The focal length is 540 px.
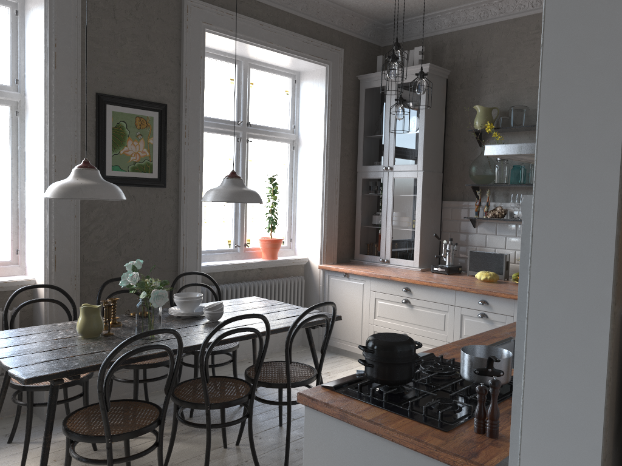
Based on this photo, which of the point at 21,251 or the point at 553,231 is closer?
the point at 553,231

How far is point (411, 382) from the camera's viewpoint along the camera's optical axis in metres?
1.90

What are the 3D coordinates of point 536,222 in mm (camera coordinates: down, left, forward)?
(-22, -438, 1168)

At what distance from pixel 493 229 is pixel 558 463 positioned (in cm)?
389

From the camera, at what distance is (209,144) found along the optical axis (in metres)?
8.88

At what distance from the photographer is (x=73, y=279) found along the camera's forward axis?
11.7 feet

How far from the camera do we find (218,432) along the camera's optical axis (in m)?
3.39

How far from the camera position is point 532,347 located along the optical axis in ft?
3.87

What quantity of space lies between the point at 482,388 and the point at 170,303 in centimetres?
286

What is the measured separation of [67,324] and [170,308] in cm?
59

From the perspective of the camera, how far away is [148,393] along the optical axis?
4001mm

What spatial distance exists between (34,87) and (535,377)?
11.7 feet

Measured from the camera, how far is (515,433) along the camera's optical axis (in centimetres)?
126

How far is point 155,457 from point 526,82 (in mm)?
4073

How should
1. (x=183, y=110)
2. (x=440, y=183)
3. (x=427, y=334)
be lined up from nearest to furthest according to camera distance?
(x=183, y=110) < (x=427, y=334) < (x=440, y=183)

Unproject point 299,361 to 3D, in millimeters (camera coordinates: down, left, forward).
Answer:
(1178, 322, 4933)

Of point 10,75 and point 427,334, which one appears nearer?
point 10,75

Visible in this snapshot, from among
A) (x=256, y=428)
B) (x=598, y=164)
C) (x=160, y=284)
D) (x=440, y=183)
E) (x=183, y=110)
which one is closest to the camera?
(x=598, y=164)

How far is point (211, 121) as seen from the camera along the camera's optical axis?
15.5ft

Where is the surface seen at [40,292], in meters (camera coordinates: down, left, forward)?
(0.39, 1.92, 3.51)

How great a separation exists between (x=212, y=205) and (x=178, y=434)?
5.98 meters

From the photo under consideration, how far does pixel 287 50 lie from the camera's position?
15.7 ft

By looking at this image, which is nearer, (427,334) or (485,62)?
(427,334)
